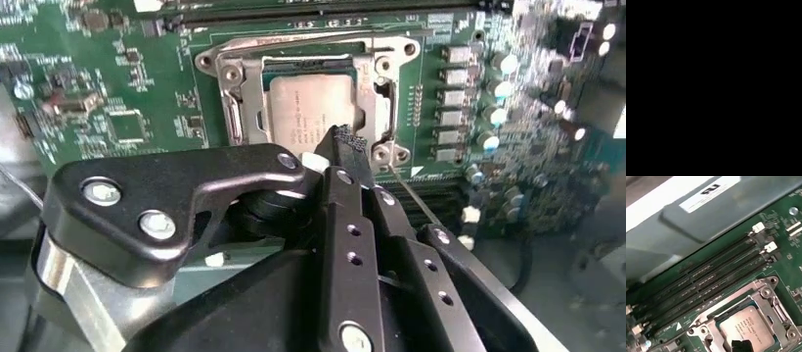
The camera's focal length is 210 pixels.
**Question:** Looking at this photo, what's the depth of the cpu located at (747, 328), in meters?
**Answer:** 0.190 metres

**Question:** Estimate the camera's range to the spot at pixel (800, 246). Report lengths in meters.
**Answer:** 0.194 metres

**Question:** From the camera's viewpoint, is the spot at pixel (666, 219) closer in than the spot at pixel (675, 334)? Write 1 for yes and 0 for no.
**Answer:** 1

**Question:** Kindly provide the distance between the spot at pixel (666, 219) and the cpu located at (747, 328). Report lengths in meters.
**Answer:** 0.134 metres

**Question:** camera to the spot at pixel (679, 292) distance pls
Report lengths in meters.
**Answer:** 0.202 metres

